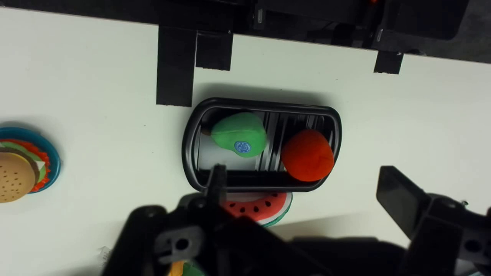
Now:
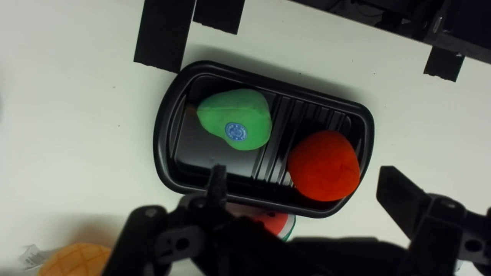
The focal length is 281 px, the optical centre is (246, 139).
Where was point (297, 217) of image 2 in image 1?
[293, 193]
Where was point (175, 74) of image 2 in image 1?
[190, 109]
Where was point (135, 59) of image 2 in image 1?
[157, 103]
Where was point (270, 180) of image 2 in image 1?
[269, 169]
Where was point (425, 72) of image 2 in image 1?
[374, 71]
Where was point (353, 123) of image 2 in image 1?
[325, 119]
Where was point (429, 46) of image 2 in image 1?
[376, 52]
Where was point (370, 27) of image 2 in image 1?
[329, 46]
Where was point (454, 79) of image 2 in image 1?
[397, 73]
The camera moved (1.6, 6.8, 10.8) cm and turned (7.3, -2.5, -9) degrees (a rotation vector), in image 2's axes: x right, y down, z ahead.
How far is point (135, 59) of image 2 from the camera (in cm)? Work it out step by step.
In image 1: (157, 103)
Lens distortion: small
Corrected for the turn = (157, 103) rotated by (-7.3, 2.5, 9) degrees = (175, 127)
Shift in y = 127 − 59 = 68 px
Pixels from centre = 127 − 139 = -12 px
Depth = (focal length × move down − pixels from centre × move ahead) ÷ shift = (281 × 6.8 − (-12) × 10.8) ÷ 68 = (1910.8 − (-129.6)) ÷ 68 = 2040.4 ÷ 68 = 30.0 cm
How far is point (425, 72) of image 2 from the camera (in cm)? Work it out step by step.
In image 1: (374, 71)
Lens distortion: small
Corrected for the turn = (374, 71) rotated by (-7.3, 2.5, 9) degrees = (393, 128)
Shift in y = 128 − 72 = 56 px
Pixels from centre = 128 − 139 = -11 px
Depth = (focal length × move down − pixels from centre × move ahead) ÷ shift = (281 × 6.8 − (-11) × 10.8) ÷ 56 = (1910.8 − (-118.8)) ÷ 56 = 2029.6 ÷ 56 = 36.2 cm
